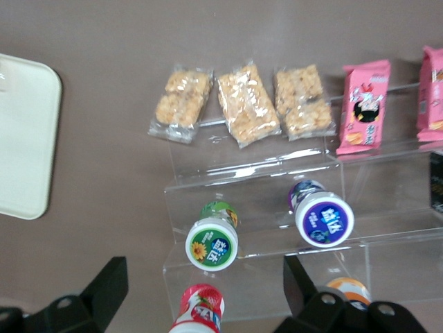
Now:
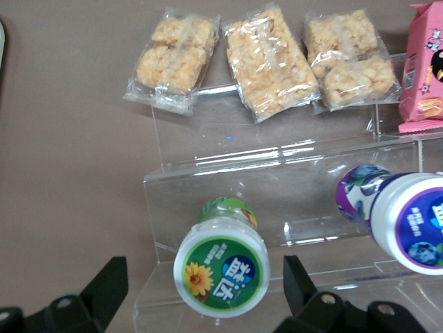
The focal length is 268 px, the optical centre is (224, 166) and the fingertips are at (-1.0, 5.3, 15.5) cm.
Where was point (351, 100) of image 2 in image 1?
[302, 133]
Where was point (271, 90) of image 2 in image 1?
[248, 126]
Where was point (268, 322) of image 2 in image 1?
[241, 274]
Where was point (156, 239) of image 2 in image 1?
[174, 226]
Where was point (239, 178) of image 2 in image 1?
[227, 188]
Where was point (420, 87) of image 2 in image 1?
[346, 126]
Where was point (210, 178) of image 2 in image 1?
[207, 188]
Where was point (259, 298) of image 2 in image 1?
[231, 261]
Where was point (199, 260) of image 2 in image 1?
[198, 240]
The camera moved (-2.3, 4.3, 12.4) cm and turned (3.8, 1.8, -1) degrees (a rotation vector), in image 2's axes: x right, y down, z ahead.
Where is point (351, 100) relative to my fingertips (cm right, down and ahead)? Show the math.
Same point in image 1: (302, 133)
Lens distortion: small
Corrected for the turn = (302, 133) rotated by (-3.8, -1.8, 1) degrees = (293, 152)
Disparity in x = 293 - 351 = -58 px
Pixels from centre = 293 - 224 = 69 px
Depth = (focal length × move right - pixels from centre × move ahead) / disparity = (268 × (-2.3) - 69 × 12.4) / (-58) = (-616.4 - 855.6) / (-58) = -1472 / (-58) = 25.4 cm
Right of the camera = (x - centre x) × depth / focal length = (351 - 224) × 25.4 / 268 = 12.0 cm
Down from the camera = (y - centre y) × depth / focal length = (100 - 166) × 25.4 / 268 = -6.3 cm
Offset = (right, down, depth) - fingertips = (12.0, -6.3, 25.4) - (-1.0, 5.3, 15.5) = (13.0, -11.6, 9.9) cm
Between the fingers? no
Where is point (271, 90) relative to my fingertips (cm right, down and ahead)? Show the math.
Same point in image 1: (248, 126)
Lens distortion: small
Corrected for the turn = (248, 126) rotated by (-3.8, -1.8, 1) degrees = (240, 144)
Disparity in y = 144 - 90 = 54 px
Pixels from centre = 144 - 166 = -22 px
Depth = (focal length × move down - pixels from centre × move ahead) / disparity = (268 × 4.3 - (-22) × 12.4) / 54 = (1152.4 - (-272.8)) / 54 = 1425.2 / 54 = 26.4 cm
Right of the camera = (x - centre x) × depth / focal length = (271 - 224) × 26.4 / 268 = 4.6 cm
Down from the camera = (y - centre y) × depth / focal length = (90 - 166) × 26.4 / 268 = -7.5 cm
Offset = (right, down, depth) - fingertips = (4.6, -7.5, 26.4) - (-1.0, 5.3, 15.5) = (5.6, -12.8, 10.9) cm
Between the fingers? no
